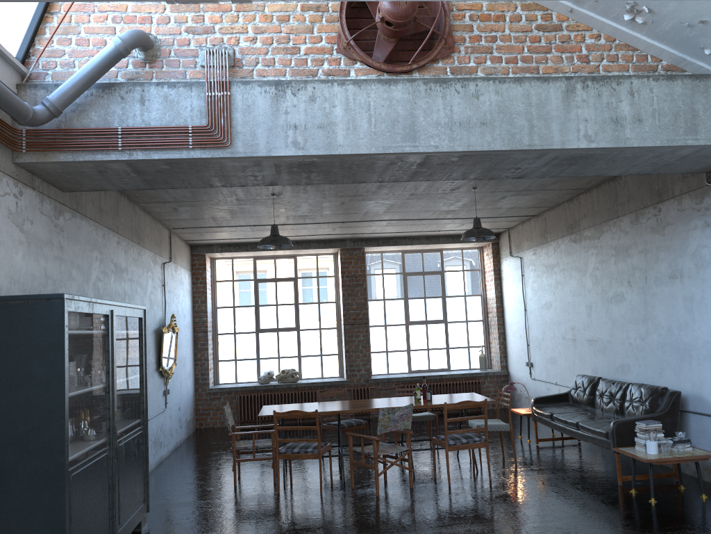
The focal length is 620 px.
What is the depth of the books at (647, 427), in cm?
674.8
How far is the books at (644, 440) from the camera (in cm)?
672.8
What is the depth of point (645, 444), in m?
6.696
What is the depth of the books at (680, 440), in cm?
669.1
